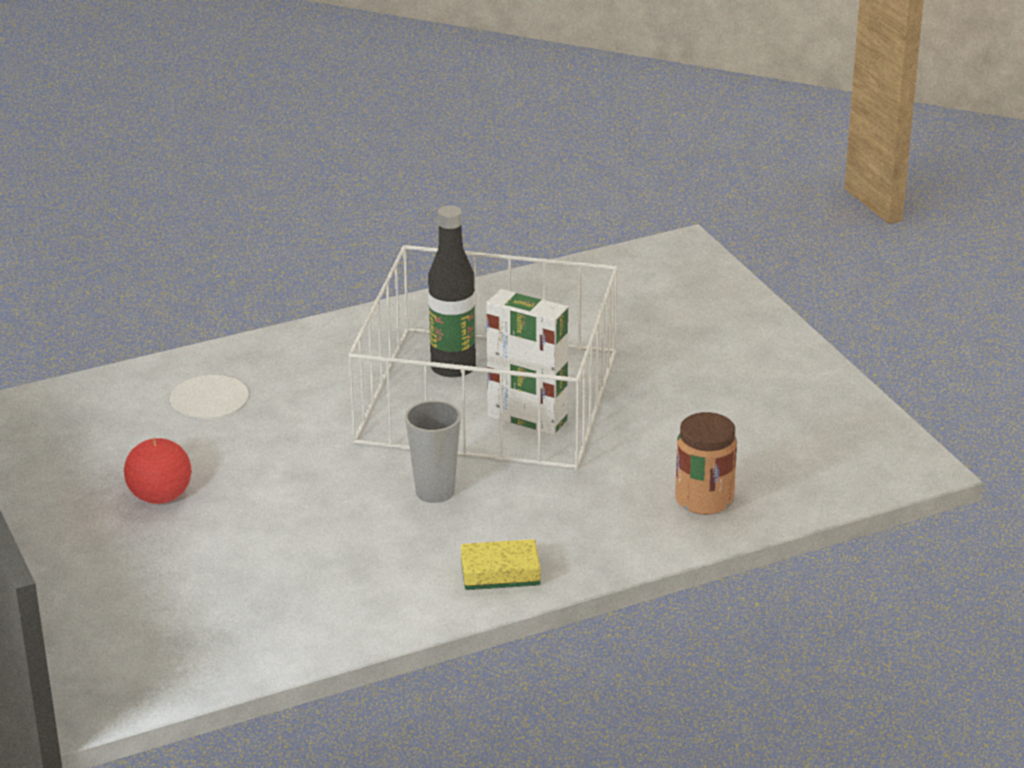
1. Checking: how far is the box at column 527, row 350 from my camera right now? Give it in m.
2.89 m
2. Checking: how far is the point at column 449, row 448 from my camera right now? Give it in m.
2.78 m
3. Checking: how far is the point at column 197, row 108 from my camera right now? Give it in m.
5.69 m
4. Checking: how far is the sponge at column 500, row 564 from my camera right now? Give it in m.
2.67 m
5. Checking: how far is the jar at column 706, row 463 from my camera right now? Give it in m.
2.75 m
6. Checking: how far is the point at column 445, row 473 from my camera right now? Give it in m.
2.80 m
